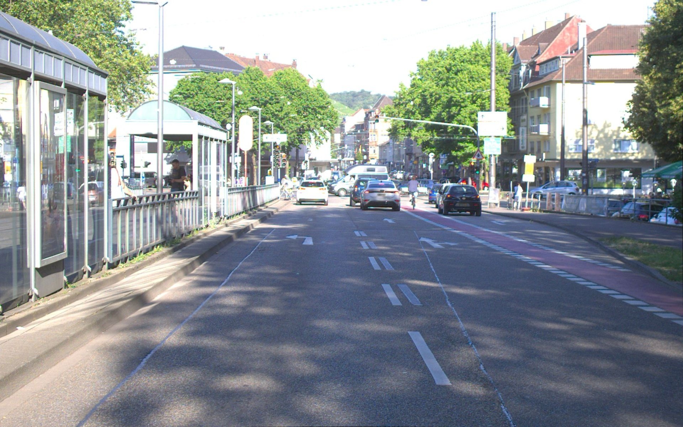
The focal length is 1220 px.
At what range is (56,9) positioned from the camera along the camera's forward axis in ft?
262

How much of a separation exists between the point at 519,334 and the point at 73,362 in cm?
459

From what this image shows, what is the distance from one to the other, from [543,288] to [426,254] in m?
6.87

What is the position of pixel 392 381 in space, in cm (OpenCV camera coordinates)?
(41, 131, 930)

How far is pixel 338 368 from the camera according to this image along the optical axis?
32.5 ft

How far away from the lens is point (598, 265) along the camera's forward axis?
2243 cm

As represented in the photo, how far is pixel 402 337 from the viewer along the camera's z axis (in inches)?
467

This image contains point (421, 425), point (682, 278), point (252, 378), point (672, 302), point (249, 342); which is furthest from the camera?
point (682, 278)

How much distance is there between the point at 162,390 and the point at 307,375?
4.05ft

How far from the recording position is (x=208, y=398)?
8.52 meters

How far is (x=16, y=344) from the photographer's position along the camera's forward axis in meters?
9.88

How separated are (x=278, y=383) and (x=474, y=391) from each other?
148 cm

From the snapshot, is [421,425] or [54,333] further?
[54,333]

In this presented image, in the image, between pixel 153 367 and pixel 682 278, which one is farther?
pixel 682 278

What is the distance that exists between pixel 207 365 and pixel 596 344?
151 inches

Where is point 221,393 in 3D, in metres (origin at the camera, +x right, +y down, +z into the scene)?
(-0.84, 1.31, 8.72)

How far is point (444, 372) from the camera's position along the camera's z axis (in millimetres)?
9748

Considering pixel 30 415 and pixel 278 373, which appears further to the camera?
pixel 278 373

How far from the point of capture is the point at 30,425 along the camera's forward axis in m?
7.55

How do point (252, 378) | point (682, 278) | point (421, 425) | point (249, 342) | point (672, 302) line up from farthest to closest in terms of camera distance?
point (682, 278) → point (672, 302) → point (249, 342) → point (252, 378) → point (421, 425)

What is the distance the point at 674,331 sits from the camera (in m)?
12.8

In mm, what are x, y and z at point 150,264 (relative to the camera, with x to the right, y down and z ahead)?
(-2813, 820, 18169)

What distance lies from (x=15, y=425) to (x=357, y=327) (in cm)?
559
